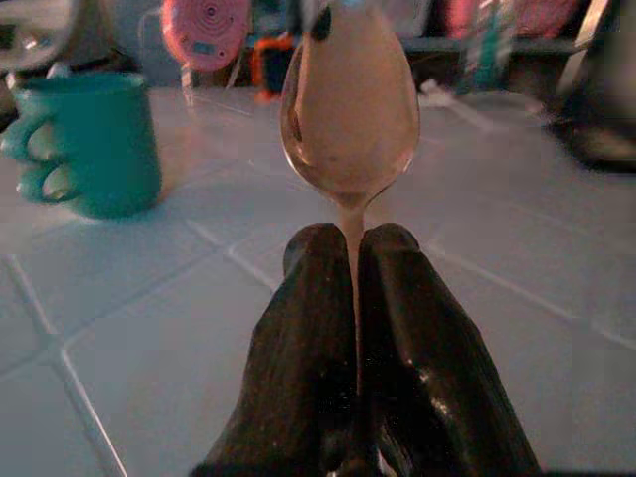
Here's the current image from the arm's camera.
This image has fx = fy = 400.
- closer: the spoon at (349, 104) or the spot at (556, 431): spoon at (349, 104)
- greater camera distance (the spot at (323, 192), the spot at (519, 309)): spot at (519, 309)
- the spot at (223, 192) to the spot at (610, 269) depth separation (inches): 4
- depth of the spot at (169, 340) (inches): 8
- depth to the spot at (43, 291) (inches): 9
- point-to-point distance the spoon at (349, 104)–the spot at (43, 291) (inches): 8
